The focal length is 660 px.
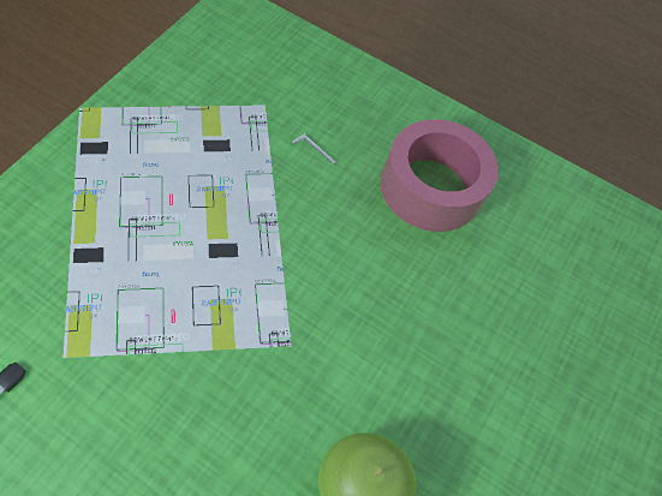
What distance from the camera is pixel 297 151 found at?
736 mm

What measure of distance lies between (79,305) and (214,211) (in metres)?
0.17

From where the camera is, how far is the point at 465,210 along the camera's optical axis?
68.4 centimetres

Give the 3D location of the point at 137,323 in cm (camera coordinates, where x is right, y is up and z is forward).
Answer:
(-18.2, -7.1, 60.5)

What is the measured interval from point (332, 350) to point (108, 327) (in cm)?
21.1

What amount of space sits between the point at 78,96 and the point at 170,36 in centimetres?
109.9

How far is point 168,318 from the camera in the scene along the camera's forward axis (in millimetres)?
613

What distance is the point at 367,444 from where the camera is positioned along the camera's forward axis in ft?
1.71

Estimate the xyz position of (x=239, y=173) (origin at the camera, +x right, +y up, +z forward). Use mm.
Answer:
(-99, 81, 709)

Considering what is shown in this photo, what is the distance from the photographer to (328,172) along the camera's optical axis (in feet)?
2.39

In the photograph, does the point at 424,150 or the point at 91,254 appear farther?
the point at 424,150

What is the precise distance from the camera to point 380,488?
1.641ft

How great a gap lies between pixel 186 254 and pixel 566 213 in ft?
1.36

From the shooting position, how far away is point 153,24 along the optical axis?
1937 millimetres

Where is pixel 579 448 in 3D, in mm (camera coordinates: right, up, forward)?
(222, -181, 618)

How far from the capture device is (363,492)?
0.50 meters

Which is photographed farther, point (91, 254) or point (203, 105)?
point (203, 105)

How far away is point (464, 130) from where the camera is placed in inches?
28.50

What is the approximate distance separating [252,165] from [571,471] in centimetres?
42.8

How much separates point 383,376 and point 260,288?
0.474ft
